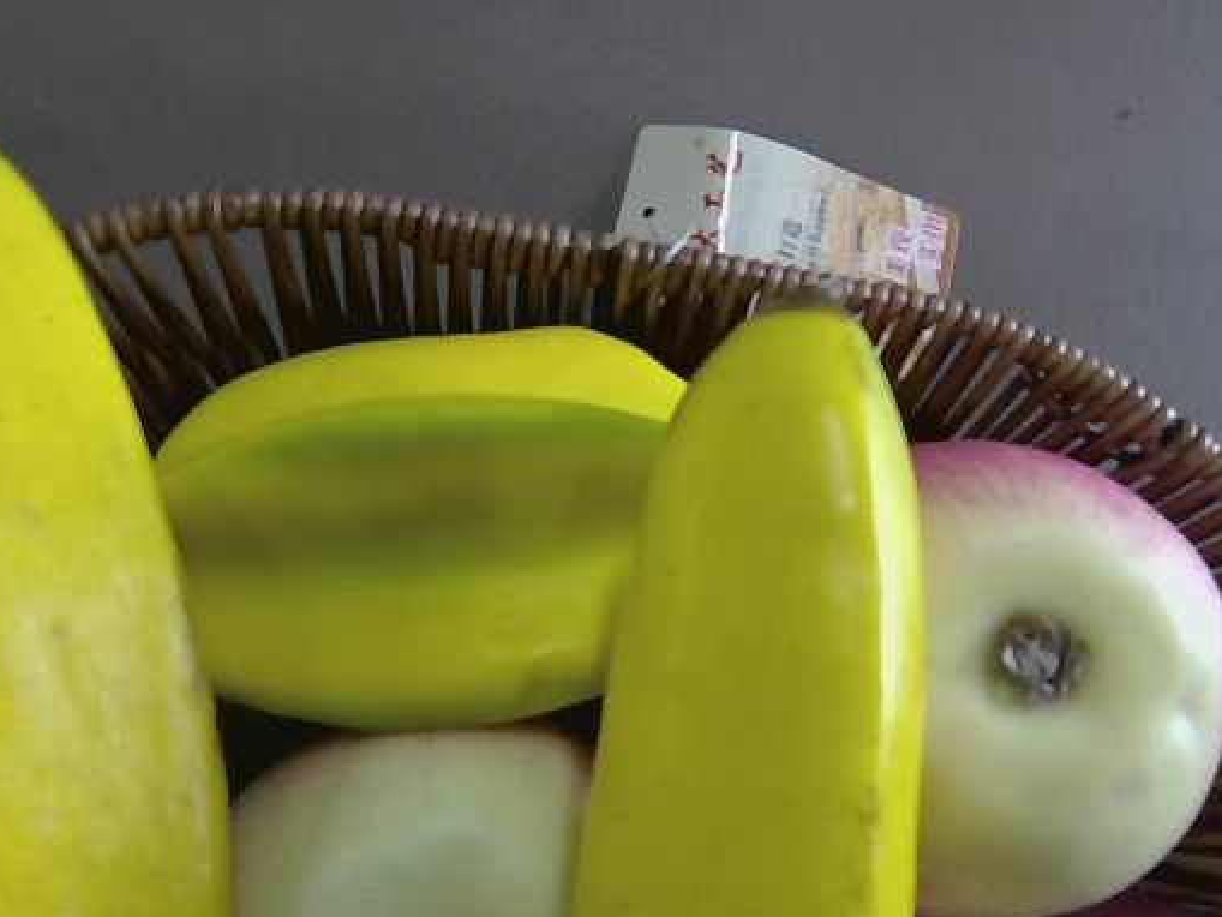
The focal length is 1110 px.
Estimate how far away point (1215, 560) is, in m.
0.206
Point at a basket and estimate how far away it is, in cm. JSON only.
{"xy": [219, 286], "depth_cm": 19.6}
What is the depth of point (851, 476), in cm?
13.3
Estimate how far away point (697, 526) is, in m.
0.136
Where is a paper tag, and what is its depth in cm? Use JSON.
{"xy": [721, 190], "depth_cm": 22.9}
